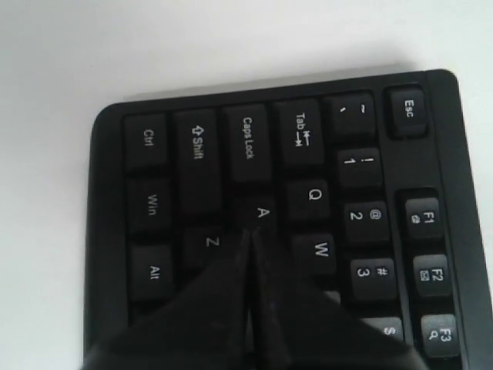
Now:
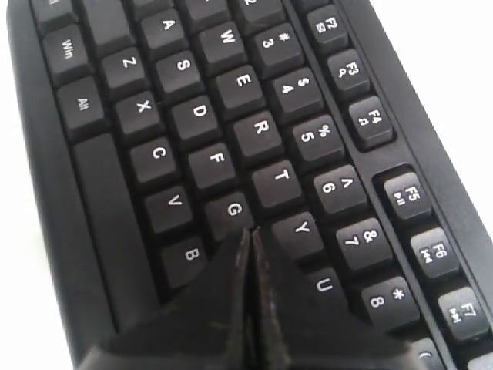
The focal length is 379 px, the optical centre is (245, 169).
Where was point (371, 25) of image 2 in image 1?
[477, 284]
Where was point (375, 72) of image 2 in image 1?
[465, 339]
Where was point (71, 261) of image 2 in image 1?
out of view
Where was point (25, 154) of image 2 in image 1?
[81, 280]
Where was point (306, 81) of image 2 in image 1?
[392, 330]
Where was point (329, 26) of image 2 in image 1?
[432, 277]
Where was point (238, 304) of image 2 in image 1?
on the gripper
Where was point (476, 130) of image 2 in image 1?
out of view
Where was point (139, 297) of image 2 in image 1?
out of view
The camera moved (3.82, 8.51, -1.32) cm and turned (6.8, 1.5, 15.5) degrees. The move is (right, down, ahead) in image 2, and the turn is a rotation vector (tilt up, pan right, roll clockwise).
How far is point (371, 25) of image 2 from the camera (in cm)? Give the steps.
Same point in image 1: (477, 284)
Lens distortion: small
Corrected for the turn = (477, 284) rotated by (-6.8, -1.5, -15.5) degrees = (500, 265)
Shift in y = 265 − 25 = 240 px
Pixels from centre = 265 − 169 = 96 px
Depth = (focal length × move down − pixels from centre × move ahead) / shift = (379 × 8.51 − 96 × (-1.32)) / 240 = (3225.29 − (-126.72)) / 240 = 3352.01 / 240 = 14.0 cm
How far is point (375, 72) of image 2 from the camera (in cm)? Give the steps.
Same point in image 1: (465, 339)
Lens distortion: small
Corrected for the turn = (465, 339) rotated by (-6.8, -1.5, -15.5) degrees = (508, 324)
Shift in y = 324 − 72 = 252 px
Pixels from centre = 324 − 169 = 155 px
Depth = (focal length × move down − pixels from centre × move ahead) / shift = (379 × 8.51 − 155 × (-1.32)) / 252 = (3225.29 − (-204.6)) / 252 = 3429.89 / 252 = 13.6 cm
